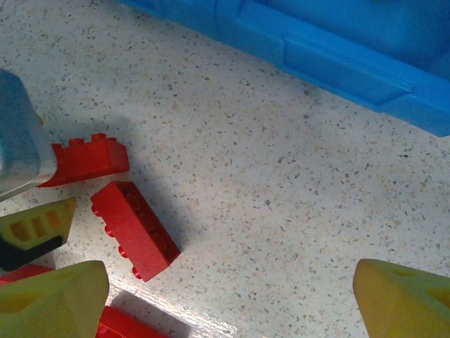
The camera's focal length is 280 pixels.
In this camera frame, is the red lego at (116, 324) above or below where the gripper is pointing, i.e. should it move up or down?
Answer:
I'd say down.
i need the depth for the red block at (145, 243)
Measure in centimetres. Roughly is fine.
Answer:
About 17 cm from the camera.
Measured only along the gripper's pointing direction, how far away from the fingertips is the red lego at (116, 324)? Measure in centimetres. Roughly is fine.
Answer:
5 cm from the fingertips.
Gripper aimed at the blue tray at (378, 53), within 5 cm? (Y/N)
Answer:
N.
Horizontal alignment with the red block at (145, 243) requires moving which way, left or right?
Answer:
Easy: left.
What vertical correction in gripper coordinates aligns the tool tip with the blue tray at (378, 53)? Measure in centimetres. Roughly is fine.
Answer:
The gripper's vertical error to the blue tray at (378, 53), expressed in its own frame, is 6 cm up.
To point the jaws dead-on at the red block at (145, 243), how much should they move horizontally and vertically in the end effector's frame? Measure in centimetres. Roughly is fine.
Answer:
It's 5 cm left and 4 cm down in the gripper's frame.
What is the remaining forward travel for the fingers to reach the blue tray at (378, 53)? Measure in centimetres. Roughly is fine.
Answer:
Around 9 cm forward.
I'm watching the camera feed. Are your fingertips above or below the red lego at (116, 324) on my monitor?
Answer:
In the shot, the fingertips are above the red lego at (116, 324).
